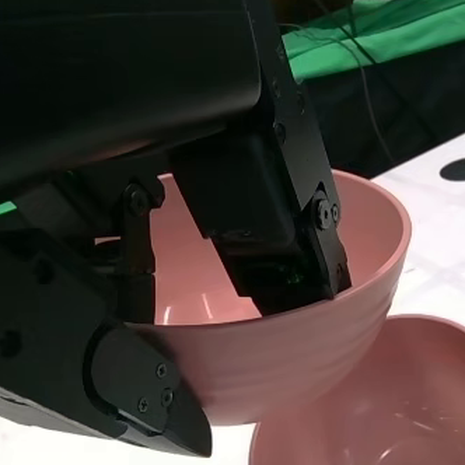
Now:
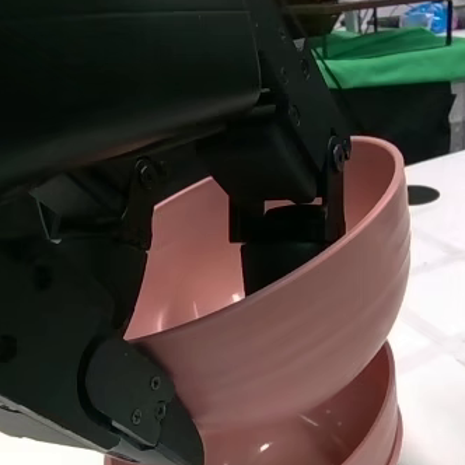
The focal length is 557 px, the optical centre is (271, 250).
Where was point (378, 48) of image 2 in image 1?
[406, 13]
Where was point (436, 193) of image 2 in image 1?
out of view
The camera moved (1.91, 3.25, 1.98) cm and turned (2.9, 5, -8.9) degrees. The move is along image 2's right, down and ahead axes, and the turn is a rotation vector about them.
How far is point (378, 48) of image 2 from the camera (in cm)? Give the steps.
Same point in image 1: (406, 13)
Lens distortion: small
With the camera's turn undone = (406, 13) rotated by (-2.9, -5, 8.9) degrees = (385, 69)
Parallax in y = 69 - 48 = 21 px
Pixels from centre = 69 - 250 = -181 px
Depth = (focal length * move down - pixels from centre * move ahead) / parallax = (557 * 3.25 - (-181) * 1.98) / 21 = (1810.25 - (-358.38)) / 21 = 2168.63 / 21 = 103.3 cm
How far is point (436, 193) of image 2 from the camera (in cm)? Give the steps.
Same point in image 1: out of view, so can't triangulate
Estimated depth ≈ 60.1 cm
